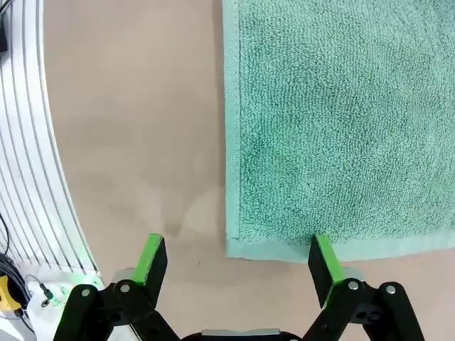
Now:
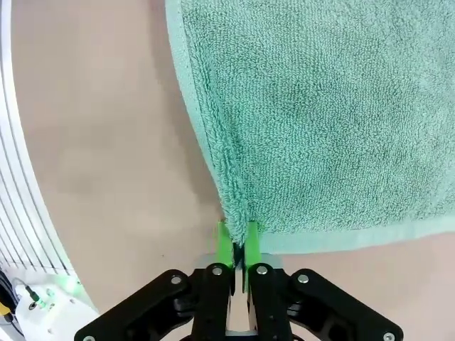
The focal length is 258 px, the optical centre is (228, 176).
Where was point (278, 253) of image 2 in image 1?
hidden
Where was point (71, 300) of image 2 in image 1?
hidden
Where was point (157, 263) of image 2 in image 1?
[190, 269]
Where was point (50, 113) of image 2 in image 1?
[86, 112]
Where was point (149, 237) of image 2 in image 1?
[185, 244]
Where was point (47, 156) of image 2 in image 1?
[80, 157]
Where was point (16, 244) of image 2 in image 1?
[32, 240]
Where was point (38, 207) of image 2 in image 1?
[58, 205]
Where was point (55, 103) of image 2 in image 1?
[93, 102]
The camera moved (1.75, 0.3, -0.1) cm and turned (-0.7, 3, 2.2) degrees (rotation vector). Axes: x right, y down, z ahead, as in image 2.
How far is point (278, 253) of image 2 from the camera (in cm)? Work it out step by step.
Match in image 1: hidden, so can't triangulate
Estimated depth ≈ 15.6 cm
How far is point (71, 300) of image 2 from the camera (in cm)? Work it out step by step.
Match in image 1: hidden, so can't triangulate
Estimated depth ≈ 35.9 cm
